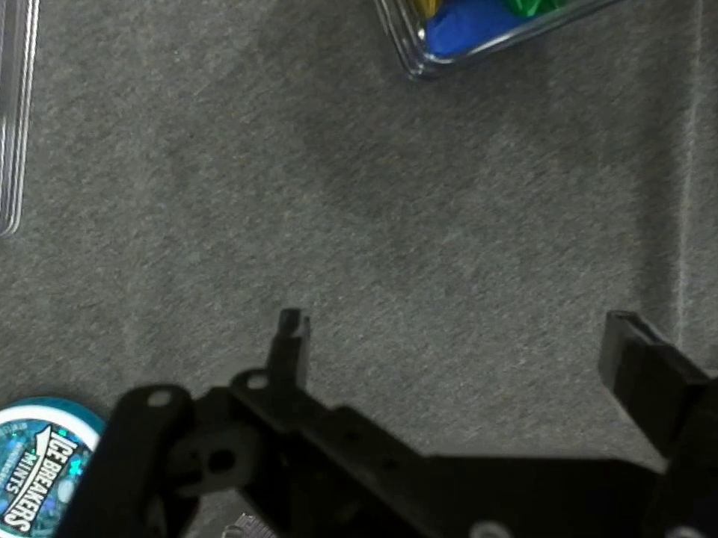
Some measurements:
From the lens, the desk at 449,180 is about 28.0 cm away.
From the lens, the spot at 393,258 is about 28.5 cm away.
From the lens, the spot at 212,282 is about 28.3 cm away.
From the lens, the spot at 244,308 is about 28.5 cm away.
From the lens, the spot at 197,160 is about 27.2 cm away.
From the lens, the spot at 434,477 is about 7.9 cm away.
